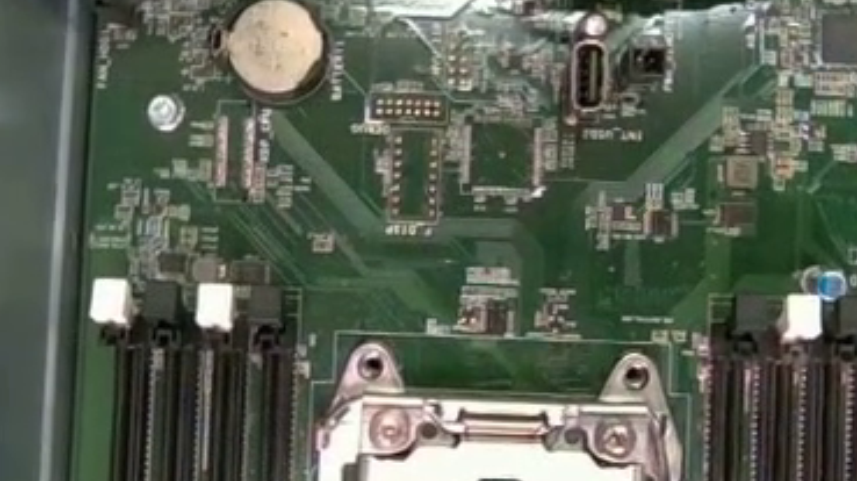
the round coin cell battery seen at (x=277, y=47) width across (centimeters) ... 2.1
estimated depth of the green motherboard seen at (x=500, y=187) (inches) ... 7.8
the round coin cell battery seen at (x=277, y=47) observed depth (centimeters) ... 19.2
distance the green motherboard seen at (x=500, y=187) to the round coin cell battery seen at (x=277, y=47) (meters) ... 0.055
